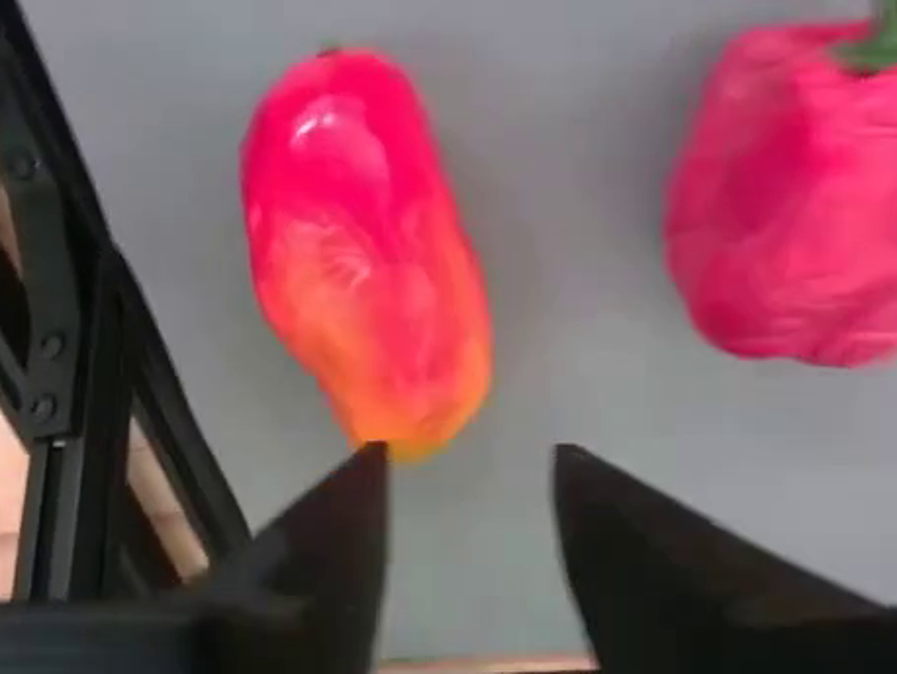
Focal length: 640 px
From the camera's view, compared with the red bell pepper at pixel <841, 196>, is the black frame rail at pixel <79, 373> right or left?
Options: left | right
left

With respect to the black frame rail at pixel <79, 373>, where is the red bell pepper at pixel <841, 196> in depth from the camera: farther or closer?
Options: farther | closer
closer

Is the gripper located right or left of the long red-orange pepper at pixel <365, 257> in the camera view?
Options: left | right
right

Which direction in the image, down or up, should the long red-orange pepper at pixel <365, 257> be moved toward the black frame rail at pixel <79, 373>?
Options: down | up
down

